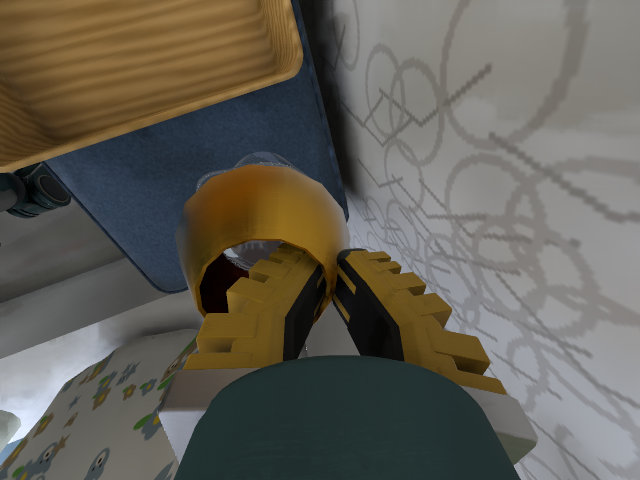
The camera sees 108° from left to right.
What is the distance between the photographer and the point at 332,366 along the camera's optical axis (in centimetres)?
4.1

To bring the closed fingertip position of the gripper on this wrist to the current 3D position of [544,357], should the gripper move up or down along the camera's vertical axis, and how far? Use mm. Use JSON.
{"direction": "down", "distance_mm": 61}

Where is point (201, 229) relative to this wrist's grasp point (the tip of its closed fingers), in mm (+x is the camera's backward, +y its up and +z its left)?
(16, 26, 56)

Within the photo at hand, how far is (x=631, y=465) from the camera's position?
13.3 cm

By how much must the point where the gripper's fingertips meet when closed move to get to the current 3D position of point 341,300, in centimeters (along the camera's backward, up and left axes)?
(0.3, -0.8, -0.5)

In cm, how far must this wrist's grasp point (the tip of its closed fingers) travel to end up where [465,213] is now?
13.9

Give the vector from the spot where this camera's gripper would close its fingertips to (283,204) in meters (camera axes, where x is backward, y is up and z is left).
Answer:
(0.015, 0.037, 0.022)

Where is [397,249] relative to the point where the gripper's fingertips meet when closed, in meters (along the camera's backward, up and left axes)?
(-0.243, 0.007, -0.114)

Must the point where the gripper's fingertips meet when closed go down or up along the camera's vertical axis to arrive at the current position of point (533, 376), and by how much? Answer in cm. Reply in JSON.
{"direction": "down", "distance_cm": 8.5}

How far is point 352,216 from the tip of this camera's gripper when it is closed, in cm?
46.1

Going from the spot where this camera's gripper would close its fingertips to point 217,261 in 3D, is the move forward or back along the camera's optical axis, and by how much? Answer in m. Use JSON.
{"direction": "forward", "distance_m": 0.040}

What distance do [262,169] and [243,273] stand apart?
85 millimetres

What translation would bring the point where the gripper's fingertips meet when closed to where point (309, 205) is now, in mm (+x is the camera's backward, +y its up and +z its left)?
(6, 38, 11)

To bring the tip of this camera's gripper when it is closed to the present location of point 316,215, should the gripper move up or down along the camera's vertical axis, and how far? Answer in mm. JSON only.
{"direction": "up", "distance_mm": 33}

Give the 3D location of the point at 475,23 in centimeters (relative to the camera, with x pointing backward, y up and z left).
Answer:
(-12.7, 11.8, -8.4)

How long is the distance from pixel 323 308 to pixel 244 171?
7.6 centimetres

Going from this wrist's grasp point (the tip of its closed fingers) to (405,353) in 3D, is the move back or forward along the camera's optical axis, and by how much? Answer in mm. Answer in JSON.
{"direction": "back", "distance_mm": 49}

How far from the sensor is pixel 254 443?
1.32 inches

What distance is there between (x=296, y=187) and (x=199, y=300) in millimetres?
66

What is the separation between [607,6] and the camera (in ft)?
0.27
